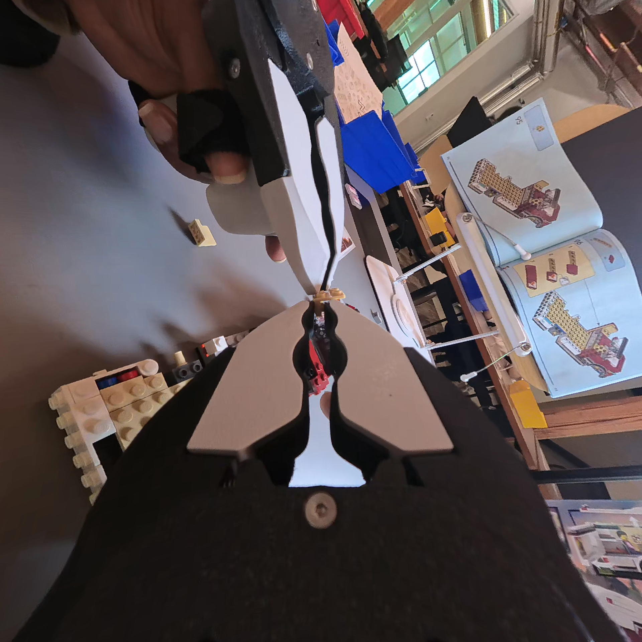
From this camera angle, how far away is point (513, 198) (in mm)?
360

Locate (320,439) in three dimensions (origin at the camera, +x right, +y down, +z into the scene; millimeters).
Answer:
(0, 98, 222)

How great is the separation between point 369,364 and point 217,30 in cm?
12.1

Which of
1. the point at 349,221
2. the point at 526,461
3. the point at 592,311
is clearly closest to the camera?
the point at 592,311

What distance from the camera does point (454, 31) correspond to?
4611mm

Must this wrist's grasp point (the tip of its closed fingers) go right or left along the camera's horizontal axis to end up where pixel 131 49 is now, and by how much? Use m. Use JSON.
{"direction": "left", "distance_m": 0.088}

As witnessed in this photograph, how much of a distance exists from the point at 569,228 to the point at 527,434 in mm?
1585

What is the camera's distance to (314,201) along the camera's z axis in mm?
124

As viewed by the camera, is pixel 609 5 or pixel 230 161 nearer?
pixel 230 161

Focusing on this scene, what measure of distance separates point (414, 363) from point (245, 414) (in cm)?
5.5

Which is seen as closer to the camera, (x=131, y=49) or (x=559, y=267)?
(x=131, y=49)

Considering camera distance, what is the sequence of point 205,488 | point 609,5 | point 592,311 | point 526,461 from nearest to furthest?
point 205,488 → point 592,311 → point 526,461 → point 609,5

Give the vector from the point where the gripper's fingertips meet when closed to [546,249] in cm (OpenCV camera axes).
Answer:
(29.6, -8.5, 20.9)

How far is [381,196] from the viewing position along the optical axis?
3.51 m

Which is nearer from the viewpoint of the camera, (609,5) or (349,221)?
(349,221)

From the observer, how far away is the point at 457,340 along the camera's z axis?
457 mm

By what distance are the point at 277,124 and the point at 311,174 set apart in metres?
0.03

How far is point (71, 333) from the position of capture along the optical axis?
12.2 cm

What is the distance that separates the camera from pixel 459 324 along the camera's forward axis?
1691mm

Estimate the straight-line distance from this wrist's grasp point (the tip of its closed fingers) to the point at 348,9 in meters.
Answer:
0.76

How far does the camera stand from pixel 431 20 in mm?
4595

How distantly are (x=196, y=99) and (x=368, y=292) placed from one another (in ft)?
1.11

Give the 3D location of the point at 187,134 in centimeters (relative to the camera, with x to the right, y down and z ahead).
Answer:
(-5.8, -8.1, 11.6)

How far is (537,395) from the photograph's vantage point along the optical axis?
2565 millimetres

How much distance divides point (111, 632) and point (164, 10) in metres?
0.18

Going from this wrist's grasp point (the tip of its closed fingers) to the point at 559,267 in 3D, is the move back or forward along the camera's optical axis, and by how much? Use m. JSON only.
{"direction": "forward", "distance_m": 0.194}

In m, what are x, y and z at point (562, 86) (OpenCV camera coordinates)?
(3.294, -3.199, 3.668)
